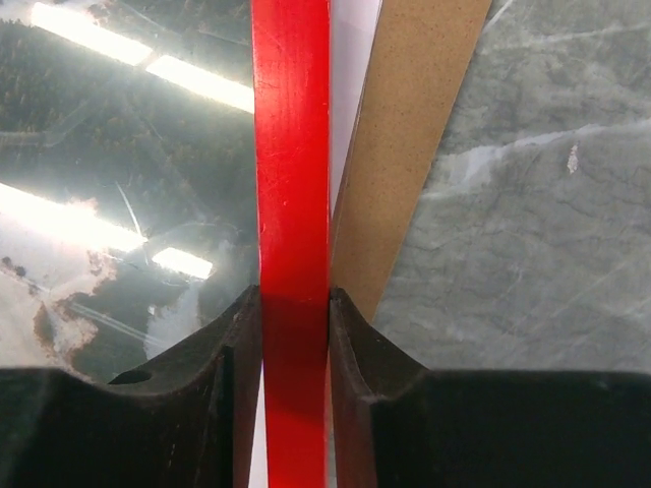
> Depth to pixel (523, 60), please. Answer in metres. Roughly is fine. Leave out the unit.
0.14
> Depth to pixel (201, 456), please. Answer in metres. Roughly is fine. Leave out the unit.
0.07
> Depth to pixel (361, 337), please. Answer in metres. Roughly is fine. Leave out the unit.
0.10
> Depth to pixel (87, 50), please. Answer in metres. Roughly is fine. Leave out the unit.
0.14
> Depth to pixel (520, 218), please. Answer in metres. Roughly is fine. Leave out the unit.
0.15
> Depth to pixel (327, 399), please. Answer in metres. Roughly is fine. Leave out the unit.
0.15
